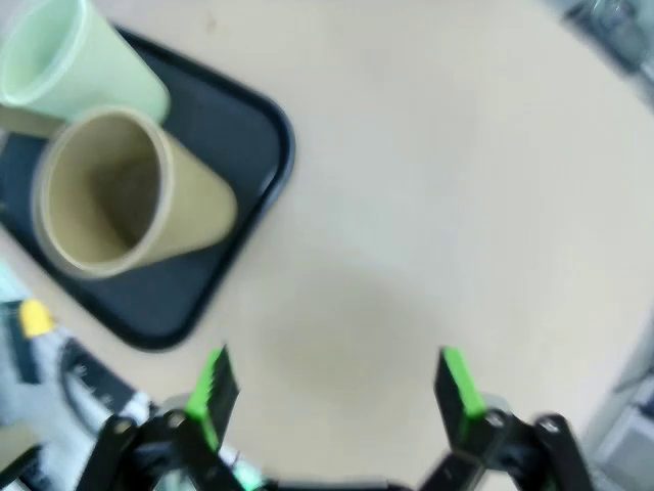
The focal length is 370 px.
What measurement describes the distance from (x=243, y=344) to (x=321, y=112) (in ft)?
0.716

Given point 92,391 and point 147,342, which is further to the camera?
point 92,391

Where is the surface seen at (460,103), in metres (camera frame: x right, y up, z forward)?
(0.117, 0.139, 0.308)

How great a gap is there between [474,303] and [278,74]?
275mm

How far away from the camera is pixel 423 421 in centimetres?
32.9

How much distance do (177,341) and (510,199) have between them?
1.088 feet

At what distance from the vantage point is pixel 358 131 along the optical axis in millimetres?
311

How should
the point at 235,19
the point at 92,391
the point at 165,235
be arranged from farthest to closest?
the point at 92,391 > the point at 235,19 > the point at 165,235

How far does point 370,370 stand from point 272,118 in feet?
0.789

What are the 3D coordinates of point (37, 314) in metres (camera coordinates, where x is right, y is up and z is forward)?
(-0.463, -0.093, 0.446)

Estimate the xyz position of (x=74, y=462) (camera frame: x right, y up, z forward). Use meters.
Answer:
(-0.471, -0.377, 0.481)

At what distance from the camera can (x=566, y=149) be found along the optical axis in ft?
1.018

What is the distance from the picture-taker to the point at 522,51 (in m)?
0.304

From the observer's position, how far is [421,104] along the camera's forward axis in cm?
30.9

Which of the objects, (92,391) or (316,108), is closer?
(316,108)

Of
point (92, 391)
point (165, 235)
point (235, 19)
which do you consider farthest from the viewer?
point (92, 391)

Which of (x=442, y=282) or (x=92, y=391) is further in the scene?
(x=92, y=391)

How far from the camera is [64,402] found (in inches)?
18.59

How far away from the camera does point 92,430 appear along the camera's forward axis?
18.73 inches

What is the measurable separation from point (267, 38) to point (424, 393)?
1.200ft

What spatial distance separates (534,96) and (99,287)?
469mm

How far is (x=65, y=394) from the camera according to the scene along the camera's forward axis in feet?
1.541

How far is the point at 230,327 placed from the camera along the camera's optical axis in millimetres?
322
